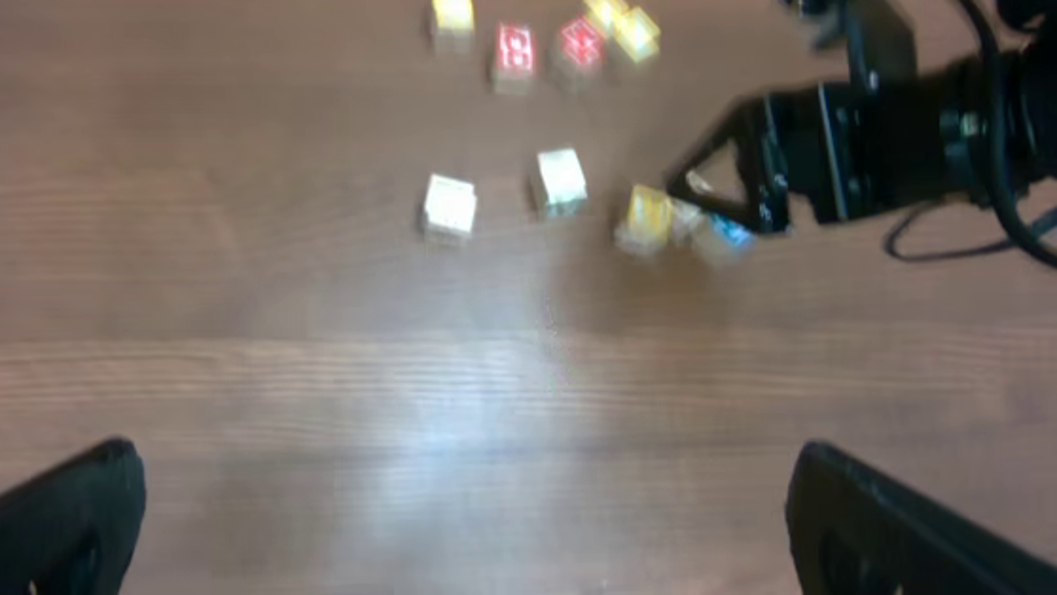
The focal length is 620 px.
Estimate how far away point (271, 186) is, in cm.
42.1
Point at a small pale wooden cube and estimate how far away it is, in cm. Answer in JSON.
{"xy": [557, 180], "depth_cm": 42.6}
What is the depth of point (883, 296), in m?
0.472
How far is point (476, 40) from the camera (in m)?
0.484
